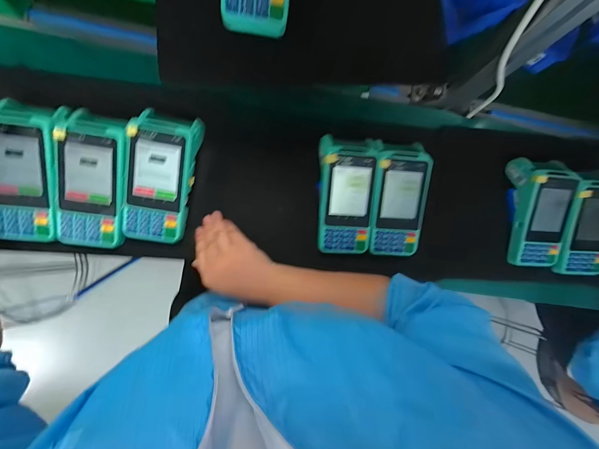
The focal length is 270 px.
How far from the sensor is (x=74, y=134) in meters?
0.32

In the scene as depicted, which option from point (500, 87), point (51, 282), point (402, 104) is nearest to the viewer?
point (500, 87)

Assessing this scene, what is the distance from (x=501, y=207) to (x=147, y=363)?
21.40 inches

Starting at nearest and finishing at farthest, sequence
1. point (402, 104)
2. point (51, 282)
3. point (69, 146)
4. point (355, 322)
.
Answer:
point (355, 322) → point (69, 146) → point (402, 104) → point (51, 282)

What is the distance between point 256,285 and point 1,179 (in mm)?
326

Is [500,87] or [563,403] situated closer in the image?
[500,87]

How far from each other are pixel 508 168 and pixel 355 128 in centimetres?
26.5

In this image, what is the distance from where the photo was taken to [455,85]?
40.7cm

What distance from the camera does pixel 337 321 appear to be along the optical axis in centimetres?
26.9

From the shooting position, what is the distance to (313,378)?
0.22m

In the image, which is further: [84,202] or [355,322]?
[84,202]

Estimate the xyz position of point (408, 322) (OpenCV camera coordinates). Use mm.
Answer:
(124, 112, 310)

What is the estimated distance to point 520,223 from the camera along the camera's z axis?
1.429 feet

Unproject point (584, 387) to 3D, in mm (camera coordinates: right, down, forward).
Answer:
(749, 430, 718)

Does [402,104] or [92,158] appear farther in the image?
[402,104]

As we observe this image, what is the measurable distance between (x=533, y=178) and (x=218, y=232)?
1.554 ft

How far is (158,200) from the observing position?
0.35m

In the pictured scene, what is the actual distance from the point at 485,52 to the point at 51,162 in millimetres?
559

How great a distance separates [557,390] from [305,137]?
3.436ft

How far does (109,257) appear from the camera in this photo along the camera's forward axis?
108.3cm

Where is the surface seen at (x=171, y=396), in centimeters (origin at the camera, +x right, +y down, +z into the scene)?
(-9.3, 12.5, 19.8)

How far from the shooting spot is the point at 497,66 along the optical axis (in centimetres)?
34.3

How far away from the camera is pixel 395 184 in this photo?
38.3cm
